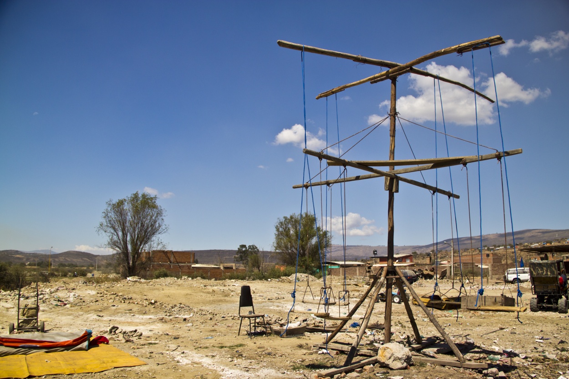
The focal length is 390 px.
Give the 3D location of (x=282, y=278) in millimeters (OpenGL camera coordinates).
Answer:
(-200, -8719, -38062)

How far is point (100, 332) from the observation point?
12.0m

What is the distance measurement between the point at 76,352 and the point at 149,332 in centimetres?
359

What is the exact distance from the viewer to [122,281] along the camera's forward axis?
30.7 m

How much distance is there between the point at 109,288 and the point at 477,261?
4397cm

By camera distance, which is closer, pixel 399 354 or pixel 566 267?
pixel 399 354

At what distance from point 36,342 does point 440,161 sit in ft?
33.3

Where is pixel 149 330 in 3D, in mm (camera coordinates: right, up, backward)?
(-4437, -4639, -12805)

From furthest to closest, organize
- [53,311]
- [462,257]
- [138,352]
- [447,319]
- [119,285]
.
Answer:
[462,257] > [119,285] > [53,311] > [447,319] > [138,352]

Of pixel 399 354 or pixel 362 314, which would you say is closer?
pixel 399 354

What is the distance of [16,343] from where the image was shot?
360 inches

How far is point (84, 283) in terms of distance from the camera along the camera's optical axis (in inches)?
1105

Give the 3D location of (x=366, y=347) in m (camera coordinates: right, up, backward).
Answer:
(1.85, -3.55, -8.75)

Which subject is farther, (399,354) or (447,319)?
(447,319)

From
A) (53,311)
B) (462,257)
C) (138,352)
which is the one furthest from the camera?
(462,257)

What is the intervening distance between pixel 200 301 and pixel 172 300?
1.48 metres

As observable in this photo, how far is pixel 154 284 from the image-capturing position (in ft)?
91.7

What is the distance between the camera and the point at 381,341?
31.4 ft

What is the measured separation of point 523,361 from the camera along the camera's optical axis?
7.61 m

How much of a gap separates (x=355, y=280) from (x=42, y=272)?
2675cm

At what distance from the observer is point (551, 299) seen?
50.5 feet

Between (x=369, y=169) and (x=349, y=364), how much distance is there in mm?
3620

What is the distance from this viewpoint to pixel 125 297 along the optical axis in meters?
20.5
